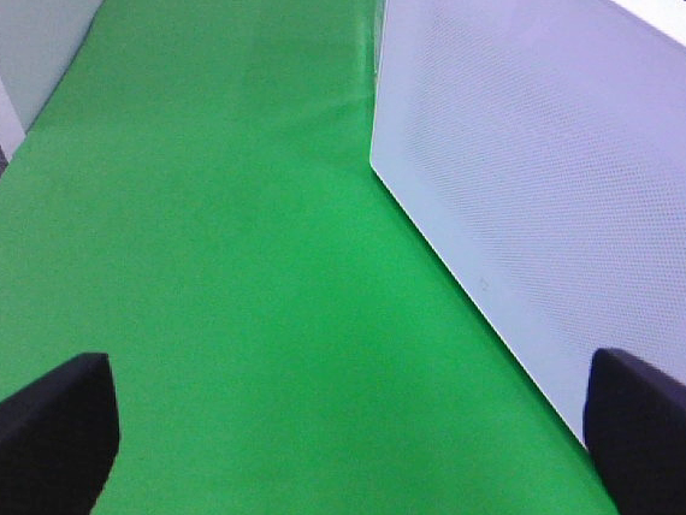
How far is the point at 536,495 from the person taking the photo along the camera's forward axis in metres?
0.356

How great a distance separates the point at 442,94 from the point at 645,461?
33.2 centimetres

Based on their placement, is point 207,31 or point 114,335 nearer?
point 114,335

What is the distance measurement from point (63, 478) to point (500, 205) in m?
0.319

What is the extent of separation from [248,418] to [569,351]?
0.203 m

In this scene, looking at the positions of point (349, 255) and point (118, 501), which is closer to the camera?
point (118, 501)

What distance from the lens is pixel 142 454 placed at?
369mm

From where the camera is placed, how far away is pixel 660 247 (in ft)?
0.899

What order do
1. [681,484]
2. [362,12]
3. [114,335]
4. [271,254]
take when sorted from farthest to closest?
[362,12]
[271,254]
[114,335]
[681,484]

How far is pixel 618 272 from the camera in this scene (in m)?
0.303

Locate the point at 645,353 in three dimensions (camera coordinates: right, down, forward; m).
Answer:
(0.153, 0.048, 0.302)

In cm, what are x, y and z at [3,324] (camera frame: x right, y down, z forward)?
(-23.9, 4.7, 42.9)

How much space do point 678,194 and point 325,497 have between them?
9.76 inches

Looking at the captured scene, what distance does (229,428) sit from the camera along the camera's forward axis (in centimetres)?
38.0

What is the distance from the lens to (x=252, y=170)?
54.3 cm

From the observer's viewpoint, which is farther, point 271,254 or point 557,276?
point 271,254

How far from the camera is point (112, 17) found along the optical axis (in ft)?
2.364

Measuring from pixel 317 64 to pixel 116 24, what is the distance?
252 millimetres

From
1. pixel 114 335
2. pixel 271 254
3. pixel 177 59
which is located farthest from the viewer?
pixel 177 59

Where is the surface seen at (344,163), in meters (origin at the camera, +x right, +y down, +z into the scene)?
(0.002, -0.089, 0.554)

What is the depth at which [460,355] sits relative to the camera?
0.418 m

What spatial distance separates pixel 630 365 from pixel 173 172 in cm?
48.6

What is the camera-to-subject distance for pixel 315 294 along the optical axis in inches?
17.74
